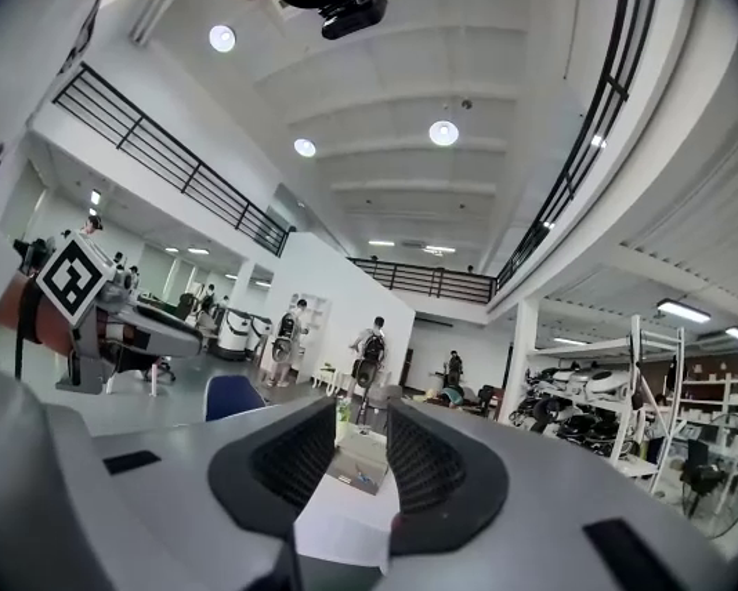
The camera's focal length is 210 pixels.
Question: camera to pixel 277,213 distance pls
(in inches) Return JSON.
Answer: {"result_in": 268.5}

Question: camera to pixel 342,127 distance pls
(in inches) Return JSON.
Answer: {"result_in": 178.2}

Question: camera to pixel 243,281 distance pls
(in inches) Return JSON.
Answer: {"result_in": 182.7}

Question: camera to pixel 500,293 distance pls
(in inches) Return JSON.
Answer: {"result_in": 147.3}

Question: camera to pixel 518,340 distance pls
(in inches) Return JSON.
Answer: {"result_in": 104.1}

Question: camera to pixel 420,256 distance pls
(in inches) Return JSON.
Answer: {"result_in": 353.7}

